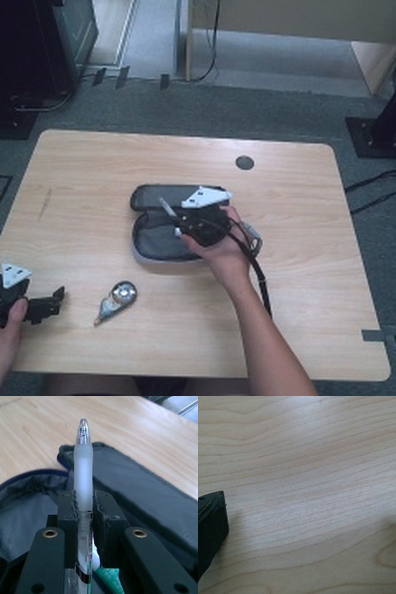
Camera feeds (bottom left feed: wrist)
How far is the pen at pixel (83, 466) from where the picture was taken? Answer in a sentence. The camera is 4.3 inches from the pen at pixel (83, 466).
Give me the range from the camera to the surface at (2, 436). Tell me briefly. Depth: 10.6 inches.
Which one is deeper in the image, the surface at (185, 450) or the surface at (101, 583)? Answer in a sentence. The farther one is the surface at (185, 450).
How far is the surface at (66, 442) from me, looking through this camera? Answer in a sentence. Its depth is about 10.9 inches.
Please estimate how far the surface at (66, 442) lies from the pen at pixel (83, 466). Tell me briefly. Straight line: 7.3 inches.
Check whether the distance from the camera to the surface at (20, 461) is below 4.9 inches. no
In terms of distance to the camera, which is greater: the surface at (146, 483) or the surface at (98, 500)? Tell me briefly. Farther: the surface at (146, 483)
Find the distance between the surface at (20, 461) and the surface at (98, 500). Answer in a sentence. My estimate is 7.5 inches.
